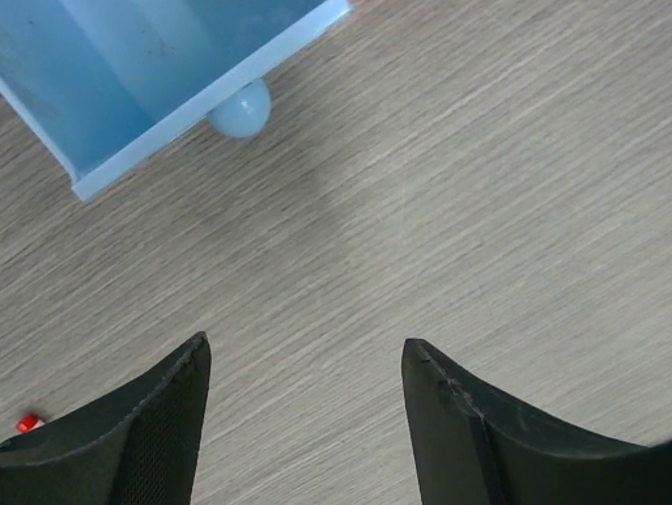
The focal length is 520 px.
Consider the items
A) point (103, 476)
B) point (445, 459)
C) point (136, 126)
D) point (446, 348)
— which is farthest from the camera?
point (446, 348)

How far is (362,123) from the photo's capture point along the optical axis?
19.4 centimetres

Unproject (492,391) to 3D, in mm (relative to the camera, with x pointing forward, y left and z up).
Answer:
(100, -31, -27)

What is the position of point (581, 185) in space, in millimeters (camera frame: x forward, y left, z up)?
(211, -99, 27)

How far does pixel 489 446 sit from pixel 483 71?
0.153m

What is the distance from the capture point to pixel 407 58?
0.188 m

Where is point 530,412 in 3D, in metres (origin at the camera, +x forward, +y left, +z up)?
(0.089, -0.034, -0.028)

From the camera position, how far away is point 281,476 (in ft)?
0.802

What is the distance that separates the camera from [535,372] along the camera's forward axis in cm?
24.0

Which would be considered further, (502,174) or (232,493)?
(232,493)

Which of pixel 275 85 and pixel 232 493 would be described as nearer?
pixel 275 85

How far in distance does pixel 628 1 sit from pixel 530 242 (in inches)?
3.66

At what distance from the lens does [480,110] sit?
197mm

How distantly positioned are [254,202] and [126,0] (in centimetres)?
7.9

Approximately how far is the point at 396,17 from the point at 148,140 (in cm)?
11.1

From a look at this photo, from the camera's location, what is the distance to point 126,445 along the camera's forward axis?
3.01 inches

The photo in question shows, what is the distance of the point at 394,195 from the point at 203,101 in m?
0.107

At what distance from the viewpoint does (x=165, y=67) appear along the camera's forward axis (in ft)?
0.584

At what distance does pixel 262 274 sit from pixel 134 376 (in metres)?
0.074

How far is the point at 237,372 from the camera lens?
22.3 centimetres

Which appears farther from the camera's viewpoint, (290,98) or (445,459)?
(290,98)

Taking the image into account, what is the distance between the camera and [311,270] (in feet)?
0.691

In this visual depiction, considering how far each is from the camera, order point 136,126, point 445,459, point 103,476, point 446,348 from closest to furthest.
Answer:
point 103,476, point 445,459, point 136,126, point 446,348
